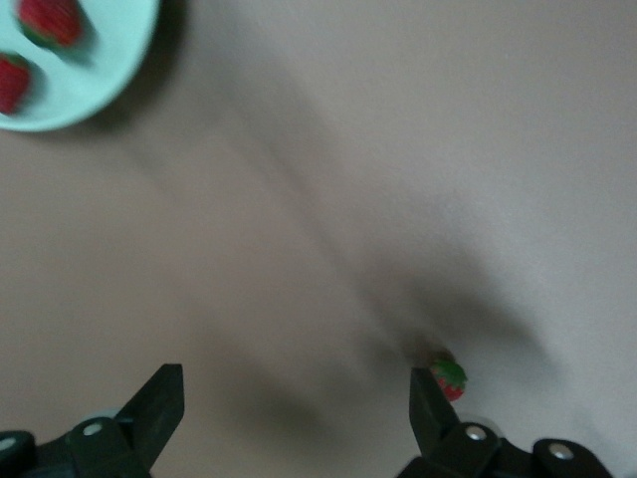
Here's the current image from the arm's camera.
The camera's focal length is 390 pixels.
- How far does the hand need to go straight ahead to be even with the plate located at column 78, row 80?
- Around 95 mm to go.
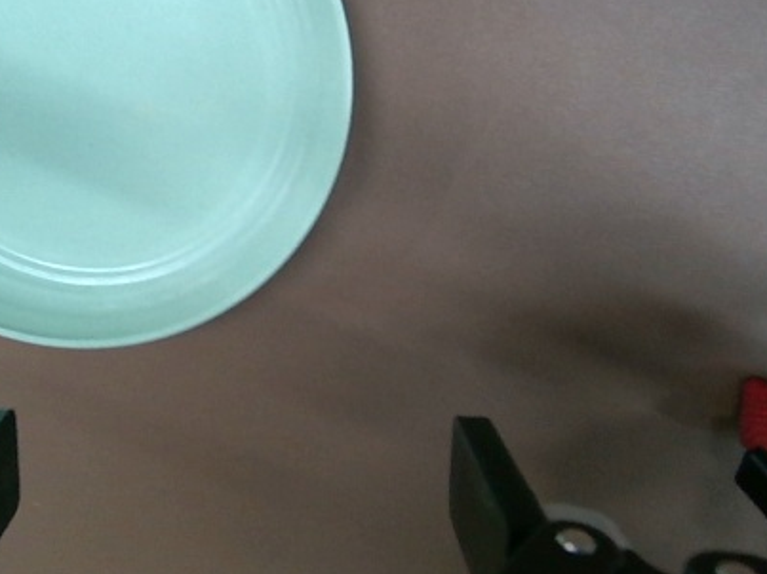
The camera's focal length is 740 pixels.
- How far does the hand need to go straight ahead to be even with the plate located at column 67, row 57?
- Around 119 mm to go.
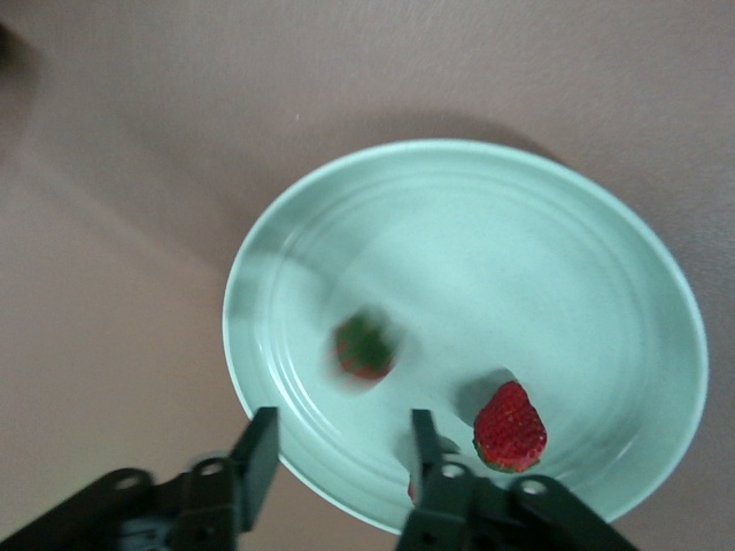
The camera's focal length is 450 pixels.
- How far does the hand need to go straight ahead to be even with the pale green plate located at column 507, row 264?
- Around 27 mm to go.
